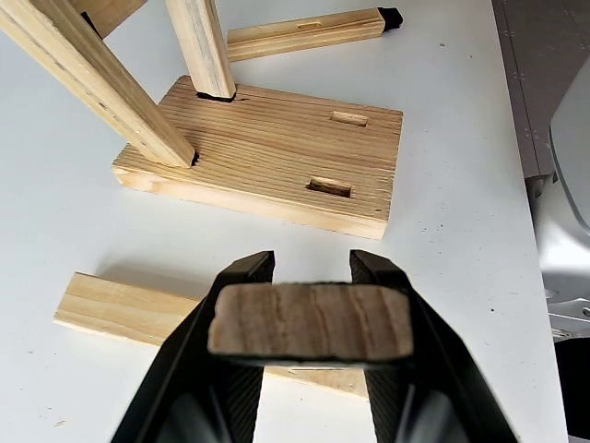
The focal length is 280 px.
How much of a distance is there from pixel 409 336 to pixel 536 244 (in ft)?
0.81

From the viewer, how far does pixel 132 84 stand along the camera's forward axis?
0.18 m

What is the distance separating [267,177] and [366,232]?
9.4cm

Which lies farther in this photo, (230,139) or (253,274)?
(230,139)

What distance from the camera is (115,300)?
20.0 centimetres

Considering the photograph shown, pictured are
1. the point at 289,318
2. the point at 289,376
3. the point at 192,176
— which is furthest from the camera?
the point at 192,176

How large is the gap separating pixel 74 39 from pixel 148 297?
15.6 cm

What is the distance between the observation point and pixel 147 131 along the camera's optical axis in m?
0.20

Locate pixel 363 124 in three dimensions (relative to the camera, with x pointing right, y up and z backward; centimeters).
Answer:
(5.6, 10.8, -26.2)

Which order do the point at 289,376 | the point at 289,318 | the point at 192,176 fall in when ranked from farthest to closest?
the point at 192,176 > the point at 289,376 > the point at 289,318

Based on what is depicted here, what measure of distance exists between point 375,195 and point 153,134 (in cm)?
17.1

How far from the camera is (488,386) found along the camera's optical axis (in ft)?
0.18

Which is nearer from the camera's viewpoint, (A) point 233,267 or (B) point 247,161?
(A) point 233,267

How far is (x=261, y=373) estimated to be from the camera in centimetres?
8.2

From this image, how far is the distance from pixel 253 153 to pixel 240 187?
0.04 metres

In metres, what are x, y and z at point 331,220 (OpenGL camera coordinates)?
(0.022, 0.016, -0.222)

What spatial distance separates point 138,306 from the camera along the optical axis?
0.20 m

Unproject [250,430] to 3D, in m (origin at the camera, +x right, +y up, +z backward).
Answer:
(-0.014, -0.051, -0.076)

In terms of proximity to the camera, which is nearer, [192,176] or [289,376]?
[289,376]

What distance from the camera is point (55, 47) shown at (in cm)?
14.3

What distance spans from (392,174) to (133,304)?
0.22 meters

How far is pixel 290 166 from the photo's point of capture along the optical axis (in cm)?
24.0

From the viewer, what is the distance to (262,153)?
24.7 centimetres
